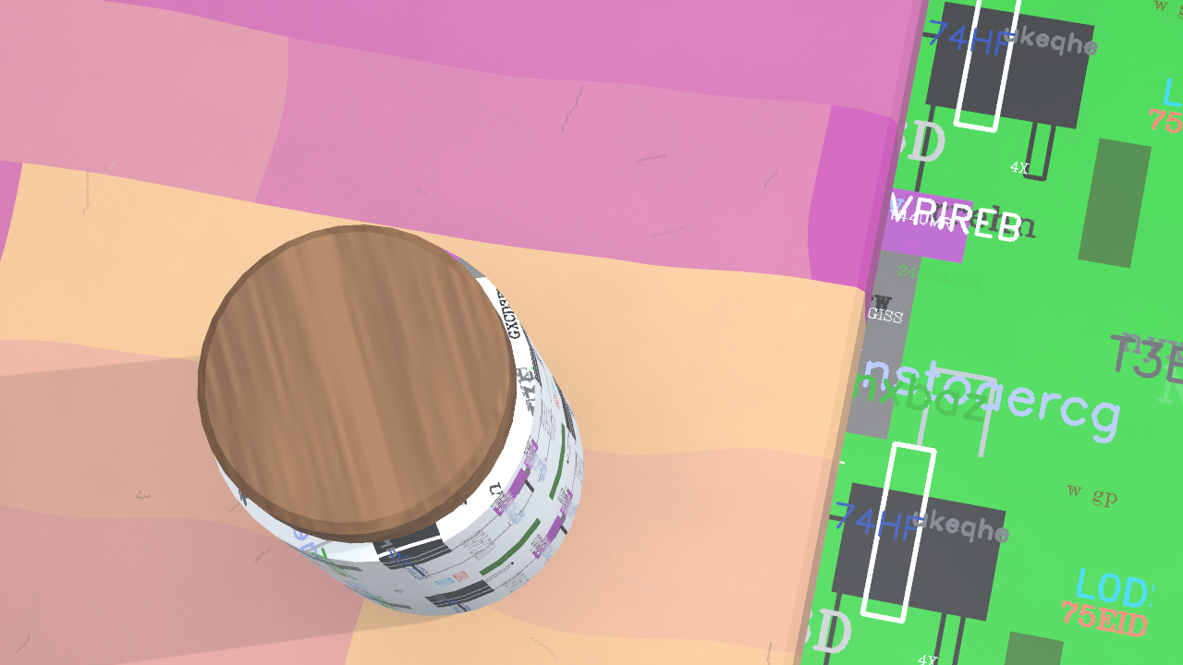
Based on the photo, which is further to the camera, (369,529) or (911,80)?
(911,80)

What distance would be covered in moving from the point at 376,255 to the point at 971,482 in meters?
1.07

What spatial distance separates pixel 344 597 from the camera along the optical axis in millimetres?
684

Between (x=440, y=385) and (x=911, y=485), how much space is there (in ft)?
3.50

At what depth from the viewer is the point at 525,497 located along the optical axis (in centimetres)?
61.5

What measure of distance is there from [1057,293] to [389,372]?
1.09 meters

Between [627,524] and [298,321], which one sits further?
[627,524]

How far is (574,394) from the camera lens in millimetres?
688

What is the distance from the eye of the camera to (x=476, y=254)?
2.289 ft

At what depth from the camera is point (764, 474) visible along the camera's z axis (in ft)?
2.23

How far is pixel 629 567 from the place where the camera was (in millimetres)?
678

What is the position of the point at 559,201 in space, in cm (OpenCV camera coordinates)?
(-0.7, -3.0, 69.8)

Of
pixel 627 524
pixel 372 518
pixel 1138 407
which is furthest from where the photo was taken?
pixel 1138 407

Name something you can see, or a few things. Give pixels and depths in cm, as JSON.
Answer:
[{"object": "jar", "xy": [390, 419], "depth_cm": 57.8}]

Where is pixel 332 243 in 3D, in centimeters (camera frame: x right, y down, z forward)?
(-5.0, -1.7, 58.7)

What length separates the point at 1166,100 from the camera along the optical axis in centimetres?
165.3

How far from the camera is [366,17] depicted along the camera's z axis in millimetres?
713

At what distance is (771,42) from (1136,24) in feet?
3.29
